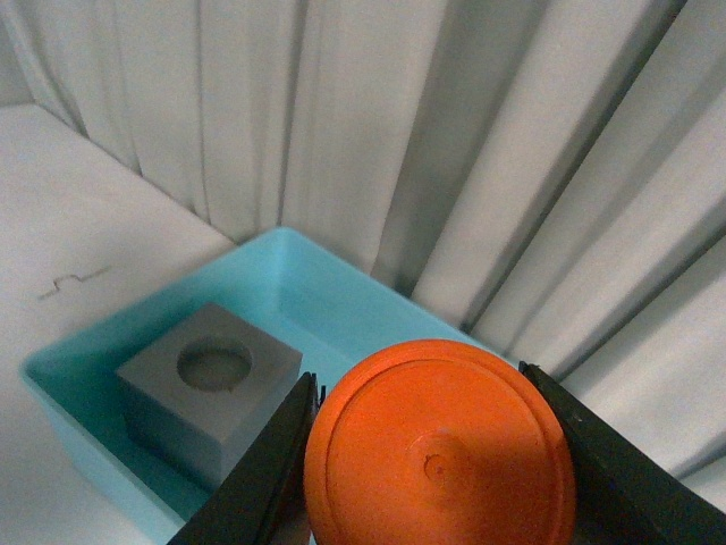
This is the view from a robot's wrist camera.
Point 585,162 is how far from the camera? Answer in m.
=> Seen from the camera, point 585,162 lies at a depth of 0.284 metres.
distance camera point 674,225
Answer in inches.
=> The estimated depth of point 674,225 from the camera is 10.7 inches.
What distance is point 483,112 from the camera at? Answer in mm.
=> The distance from the camera to point 483,112 is 322 millimetres.
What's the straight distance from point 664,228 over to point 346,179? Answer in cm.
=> Point 664,228 and point 346,179 sit about 24.1 centimetres from each other.
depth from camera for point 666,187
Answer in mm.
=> Point 666,187 sits 258 millimetres from the camera.
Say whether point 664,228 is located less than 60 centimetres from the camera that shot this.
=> Yes.
